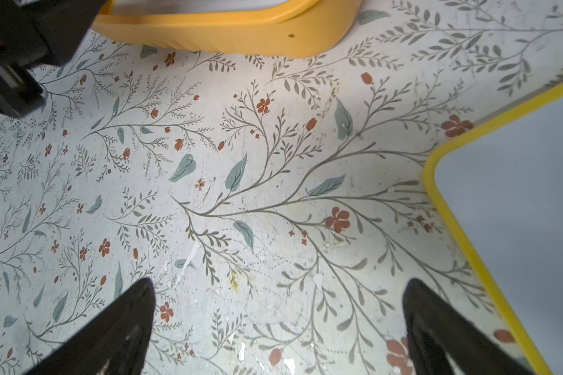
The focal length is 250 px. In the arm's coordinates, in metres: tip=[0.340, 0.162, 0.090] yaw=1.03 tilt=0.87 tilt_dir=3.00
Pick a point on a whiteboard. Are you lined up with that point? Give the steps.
Whiteboard: pixel (546, 188)
Where the gripper would land if lowered vertically: (333, 271)
Offset right in the image ≈ 0.114 m
Offset up in the image ≈ 0.043 m
Image right, in the arm's axes = (cos(yaw), sin(yaw)) = (cos(1.03), sin(1.03)) = (0.515, 0.857)
Image up, in the arm's axes = (-sin(yaw), cos(yaw)) = (-0.857, 0.515)
Move = offset right · image right + offset up · image up = 0.114 · (0.515, 0.857) + 0.043 · (-0.857, 0.515) = (0.022, 0.120) m
Goal = tip + move = (0.340, 0.162) + (0.022, 0.120) = (0.362, 0.282) m
Length of the move = √(0.022² + 0.120²) = 0.122 m
Lined up (within 0.02 m)? 0.122 ≥ 0.02, so no
